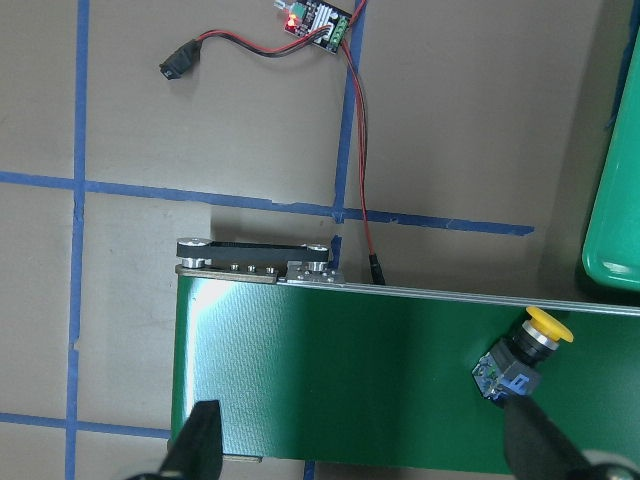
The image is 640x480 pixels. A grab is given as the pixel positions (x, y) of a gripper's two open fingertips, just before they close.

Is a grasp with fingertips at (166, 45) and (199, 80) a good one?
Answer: Yes

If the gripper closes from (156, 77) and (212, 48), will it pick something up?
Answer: Yes

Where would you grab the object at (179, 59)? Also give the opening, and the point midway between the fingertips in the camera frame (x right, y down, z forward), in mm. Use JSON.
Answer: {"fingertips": [[169, 43], [199, 81]], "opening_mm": 40, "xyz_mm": [-120, -156, 403]}

